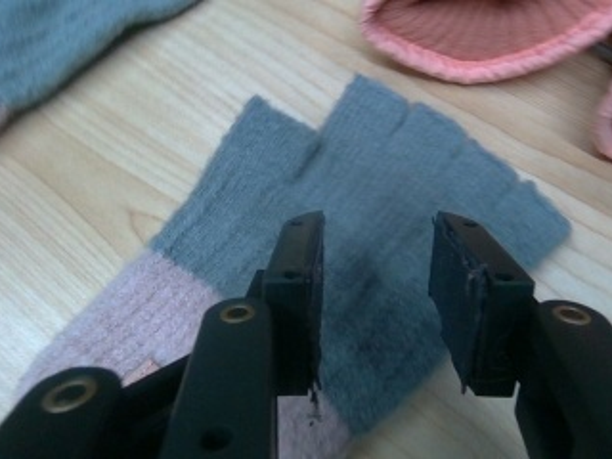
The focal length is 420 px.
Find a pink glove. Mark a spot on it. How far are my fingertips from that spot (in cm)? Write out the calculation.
Where the fingertips would meet: pixel (370, 253), depth ≈ 11.2 cm
Pink glove: pixel (469, 41), depth ≈ 15.9 cm
Ahead = object depth - fingertip depth = 15.9 - 11.2 = 4.7 cm
Right of the fingertips ≈ 4.2 cm
Down from the fingertips ≈ -7.9 cm
Distance = sqrt(ahead^2 + right^2 + down^2) = sqrt(4.7^2 + 4.2^2 + (-7.9)^2) = 10.1 cm
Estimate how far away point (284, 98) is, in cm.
16.9
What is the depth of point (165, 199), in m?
0.151
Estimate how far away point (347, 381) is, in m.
0.116
